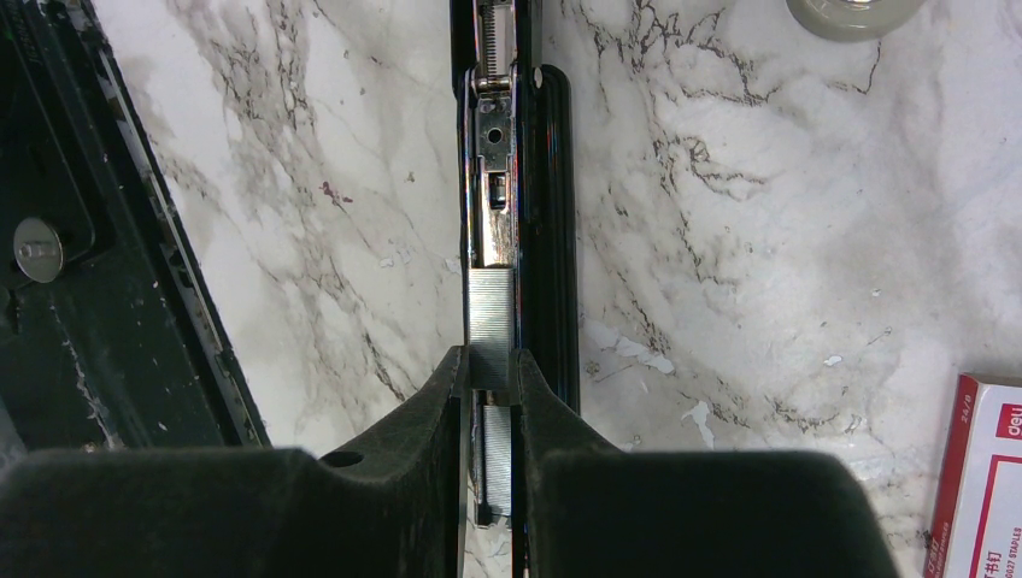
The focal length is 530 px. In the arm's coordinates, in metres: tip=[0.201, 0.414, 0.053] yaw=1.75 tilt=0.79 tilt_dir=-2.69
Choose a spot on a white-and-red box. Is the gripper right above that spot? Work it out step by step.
White-and-red box: pixel (978, 512)
Where the gripper would land: (528, 332)
Gap right in the picture: about 0.134 m
Gap up in the picture: about -0.045 m
Picture right, in the arm's axes = (cos(yaw), sin(yaw)) = (cos(1.75), sin(1.75)) = (-0.178, 0.984)
Picture up, in the arm's axes = (-sin(yaw), cos(yaw)) = (-0.984, -0.178)
Move = gap right * picture right + gap up * picture up = 0.134 * (-0.178, 0.984) + (-0.045) * (-0.984, -0.178) = (0.020, 0.140) m
Goal = tip + move = (0.201, 0.414) + (0.020, 0.140) = (0.221, 0.554) m
Length of the move = sqrt(0.020^2 + 0.140^2) = 0.141 m
Lined up (within 0.02 m)? 0.141 >= 0.02, so no
